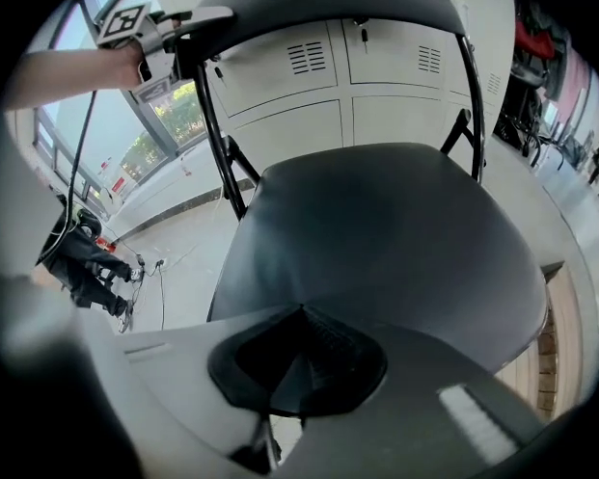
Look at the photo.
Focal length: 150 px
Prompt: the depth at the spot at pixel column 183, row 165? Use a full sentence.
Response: The camera is separated from the spot at pixel column 183, row 165 by 0.769m.

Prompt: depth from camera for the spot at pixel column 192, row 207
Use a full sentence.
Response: The picture puts the spot at pixel column 192, row 207 at a depth of 1.043m.

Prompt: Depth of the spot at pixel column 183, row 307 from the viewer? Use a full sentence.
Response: The spot at pixel column 183, row 307 is at a depth of 0.617m.

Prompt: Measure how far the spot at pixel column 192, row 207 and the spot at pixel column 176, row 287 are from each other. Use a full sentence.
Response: The estimated distance from the spot at pixel column 176, row 287 to the spot at pixel column 192, row 207 is 0.667m.

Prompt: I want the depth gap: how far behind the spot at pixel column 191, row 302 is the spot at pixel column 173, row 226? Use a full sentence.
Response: The extra depth of the spot at pixel column 173, row 226 over the spot at pixel column 191, row 302 is 0.365m.

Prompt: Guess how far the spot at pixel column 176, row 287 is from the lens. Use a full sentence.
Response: The distance between the lens and the spot at pixel column 176, row 287 is 0.693m.

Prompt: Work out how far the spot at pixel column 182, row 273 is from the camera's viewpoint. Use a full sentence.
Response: From the lens, the spot at pixel column 182, row 273 is about 0.734m away.

